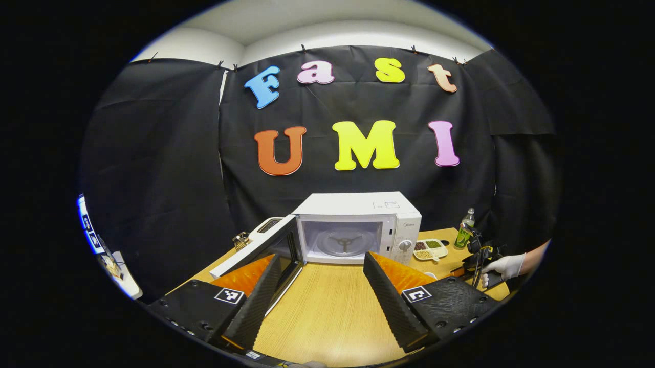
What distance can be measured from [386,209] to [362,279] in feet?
0.906

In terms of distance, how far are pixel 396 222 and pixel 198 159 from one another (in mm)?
1042

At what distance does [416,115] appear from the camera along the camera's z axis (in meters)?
0.743

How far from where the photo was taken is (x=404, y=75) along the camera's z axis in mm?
696

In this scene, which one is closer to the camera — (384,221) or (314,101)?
(384,221)

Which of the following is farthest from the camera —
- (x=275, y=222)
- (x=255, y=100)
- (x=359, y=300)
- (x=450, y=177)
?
(x=255, y=100)

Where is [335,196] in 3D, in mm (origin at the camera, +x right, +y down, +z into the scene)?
(39, 43, 681)

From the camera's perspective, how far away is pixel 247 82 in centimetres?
80.0

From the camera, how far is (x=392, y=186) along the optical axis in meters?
0.822

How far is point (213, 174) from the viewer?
32.82 inches

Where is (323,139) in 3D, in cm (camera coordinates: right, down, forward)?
(-1.3, -29.0, 84.3)

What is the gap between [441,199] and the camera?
2.512 feet

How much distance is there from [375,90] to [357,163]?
0.507m

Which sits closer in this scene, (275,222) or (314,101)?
(275,222)

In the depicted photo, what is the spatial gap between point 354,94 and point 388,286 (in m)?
0.971

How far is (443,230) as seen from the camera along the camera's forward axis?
666 millimetres

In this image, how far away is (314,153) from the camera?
0.855 metres

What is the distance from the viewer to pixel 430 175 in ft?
2.480

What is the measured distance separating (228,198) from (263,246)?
769 mm

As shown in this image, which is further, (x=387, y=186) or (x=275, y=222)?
(x=387, y=186)

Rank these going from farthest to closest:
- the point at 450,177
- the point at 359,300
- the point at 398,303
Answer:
1. the point at 450,177
2. the point at 359,300
3. the point at 398,303

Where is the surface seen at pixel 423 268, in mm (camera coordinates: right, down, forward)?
(351, 329, 443)

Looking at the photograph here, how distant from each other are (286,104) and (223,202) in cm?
78.9
